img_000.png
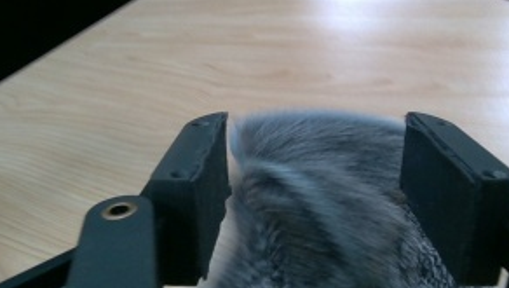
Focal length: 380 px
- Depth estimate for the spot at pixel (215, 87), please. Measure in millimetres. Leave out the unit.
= 343
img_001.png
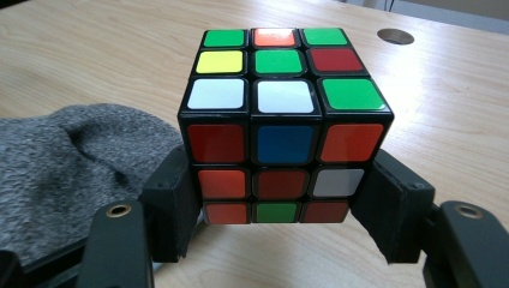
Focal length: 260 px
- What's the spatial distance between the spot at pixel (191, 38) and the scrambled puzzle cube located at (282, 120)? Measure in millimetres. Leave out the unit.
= 330
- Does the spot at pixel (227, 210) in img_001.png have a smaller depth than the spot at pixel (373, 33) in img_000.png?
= Yes.
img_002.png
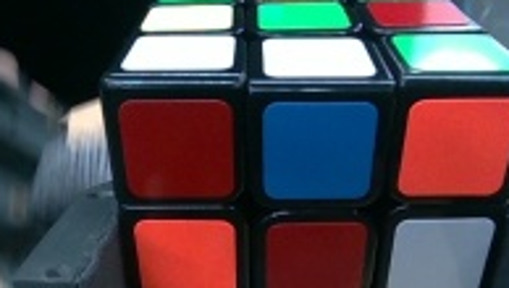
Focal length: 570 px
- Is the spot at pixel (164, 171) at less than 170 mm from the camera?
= Yes.
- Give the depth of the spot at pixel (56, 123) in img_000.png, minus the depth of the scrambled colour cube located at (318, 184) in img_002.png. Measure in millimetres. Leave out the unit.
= 298
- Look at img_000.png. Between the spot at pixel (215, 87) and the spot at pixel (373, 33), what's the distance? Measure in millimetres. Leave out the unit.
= 155
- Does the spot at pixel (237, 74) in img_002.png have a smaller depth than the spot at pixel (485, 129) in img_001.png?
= Yes.
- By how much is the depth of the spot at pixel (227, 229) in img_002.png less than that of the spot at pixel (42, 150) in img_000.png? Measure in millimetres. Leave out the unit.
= 262
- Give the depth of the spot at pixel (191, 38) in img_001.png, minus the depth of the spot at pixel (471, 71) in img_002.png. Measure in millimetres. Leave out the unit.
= 279
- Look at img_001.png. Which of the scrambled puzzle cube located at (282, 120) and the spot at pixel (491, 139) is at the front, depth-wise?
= scrambled puzzle cube located at (282, 120)
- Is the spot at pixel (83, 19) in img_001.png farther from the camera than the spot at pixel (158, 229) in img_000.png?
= Yes.
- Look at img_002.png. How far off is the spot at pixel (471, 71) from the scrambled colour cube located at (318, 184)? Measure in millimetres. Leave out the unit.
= 25
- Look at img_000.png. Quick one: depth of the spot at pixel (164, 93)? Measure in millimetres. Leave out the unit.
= 361
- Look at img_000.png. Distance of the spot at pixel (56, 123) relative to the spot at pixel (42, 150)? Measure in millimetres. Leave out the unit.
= 42
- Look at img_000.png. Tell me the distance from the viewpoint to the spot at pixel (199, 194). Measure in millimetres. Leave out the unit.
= 75
